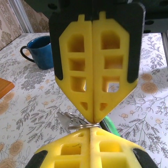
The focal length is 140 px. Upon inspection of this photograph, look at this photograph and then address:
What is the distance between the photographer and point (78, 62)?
0.084 m

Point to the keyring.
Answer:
[79, 123]

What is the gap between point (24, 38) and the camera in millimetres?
721

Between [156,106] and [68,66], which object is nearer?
[68,66]

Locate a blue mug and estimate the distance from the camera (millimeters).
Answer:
(42,52), 425 millimeters

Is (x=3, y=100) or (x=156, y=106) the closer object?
(x=156, y=106)

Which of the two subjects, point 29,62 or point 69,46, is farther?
point 29,62

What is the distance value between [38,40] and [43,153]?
0.474m

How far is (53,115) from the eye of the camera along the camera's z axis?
33.1 cm

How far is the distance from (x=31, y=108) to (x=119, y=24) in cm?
34.4

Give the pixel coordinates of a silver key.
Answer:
[64, 120]

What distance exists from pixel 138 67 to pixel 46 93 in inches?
13.71

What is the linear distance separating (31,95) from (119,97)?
14.19 inches

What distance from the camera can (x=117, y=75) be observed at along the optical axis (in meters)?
0.075

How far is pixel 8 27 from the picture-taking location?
0.709m

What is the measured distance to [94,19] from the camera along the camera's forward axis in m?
0.072

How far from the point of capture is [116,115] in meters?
0.301

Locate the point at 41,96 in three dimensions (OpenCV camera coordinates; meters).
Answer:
(-0.120, 0.036, 0.385)

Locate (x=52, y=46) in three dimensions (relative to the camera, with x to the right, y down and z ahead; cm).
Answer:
(-1.9, -2.3, 8.2)

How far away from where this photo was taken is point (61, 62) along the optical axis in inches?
3.27
